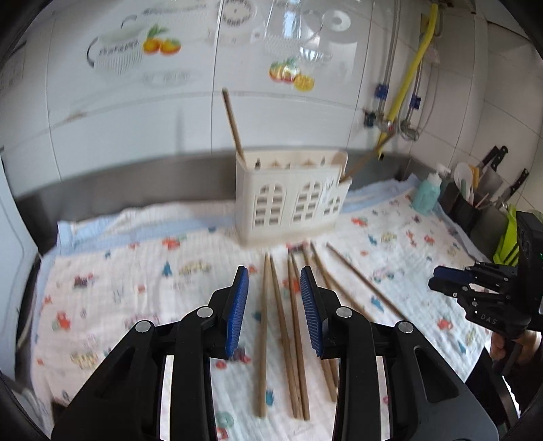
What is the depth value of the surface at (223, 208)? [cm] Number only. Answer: 39.6
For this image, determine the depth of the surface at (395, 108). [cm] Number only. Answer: 43.0
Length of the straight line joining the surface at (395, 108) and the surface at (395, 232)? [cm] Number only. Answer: 33.2
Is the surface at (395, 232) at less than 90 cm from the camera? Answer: yep
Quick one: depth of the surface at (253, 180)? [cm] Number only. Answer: 25.7
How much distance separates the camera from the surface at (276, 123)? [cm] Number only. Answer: 38.1
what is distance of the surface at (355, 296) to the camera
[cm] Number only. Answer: 27.8
